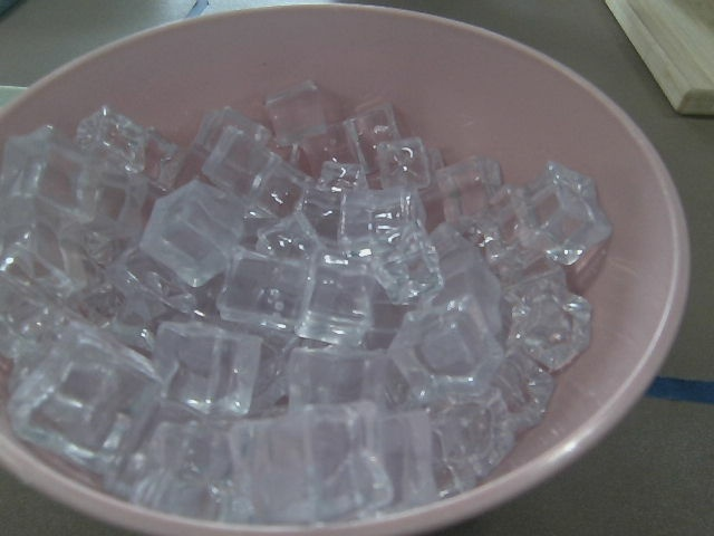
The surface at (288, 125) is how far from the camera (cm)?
22.2cm.

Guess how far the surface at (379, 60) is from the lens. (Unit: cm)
21.7cm.

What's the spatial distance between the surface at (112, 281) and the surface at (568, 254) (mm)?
146mm.

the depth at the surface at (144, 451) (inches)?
4.6in.

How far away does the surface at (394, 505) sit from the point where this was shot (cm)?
10.6cm.

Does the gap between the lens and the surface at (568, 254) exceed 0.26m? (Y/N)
N.

